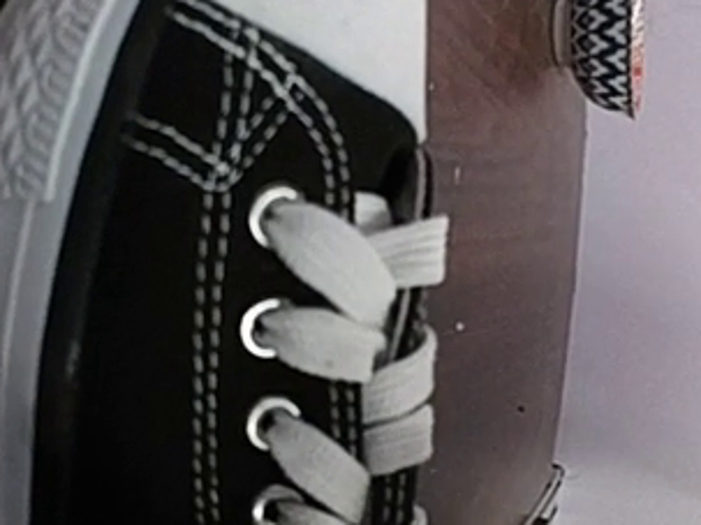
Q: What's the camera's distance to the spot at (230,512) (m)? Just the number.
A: 0.119
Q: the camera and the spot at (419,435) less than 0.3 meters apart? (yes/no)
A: Yes
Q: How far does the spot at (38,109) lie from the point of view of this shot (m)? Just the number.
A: 0.090
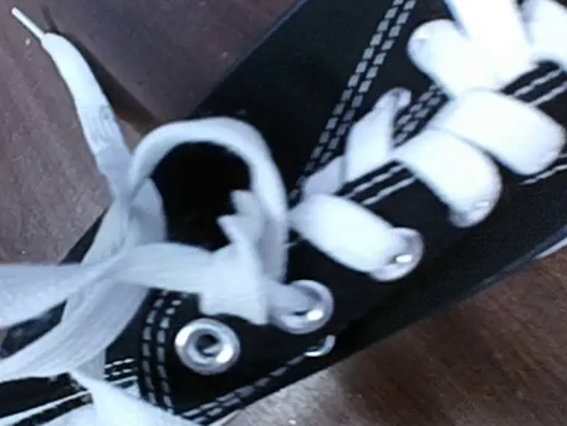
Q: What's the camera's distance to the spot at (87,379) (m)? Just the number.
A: 0.074
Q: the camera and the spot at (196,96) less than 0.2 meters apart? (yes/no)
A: Yes
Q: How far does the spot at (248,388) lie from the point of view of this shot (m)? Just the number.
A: 0.085
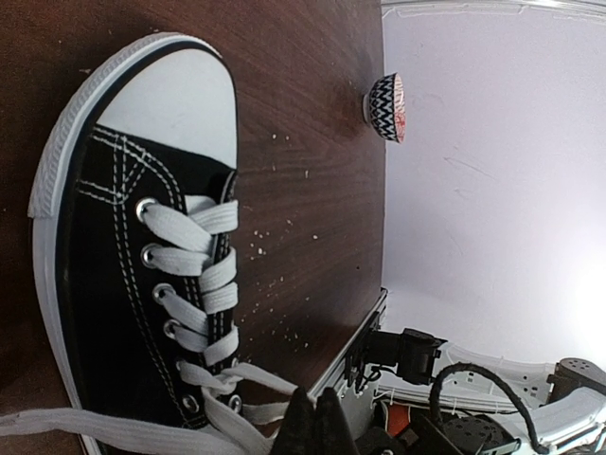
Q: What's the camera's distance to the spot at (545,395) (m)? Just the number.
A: 0.331
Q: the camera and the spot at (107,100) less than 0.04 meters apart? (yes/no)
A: No
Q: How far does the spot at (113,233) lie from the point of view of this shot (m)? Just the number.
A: 0.094
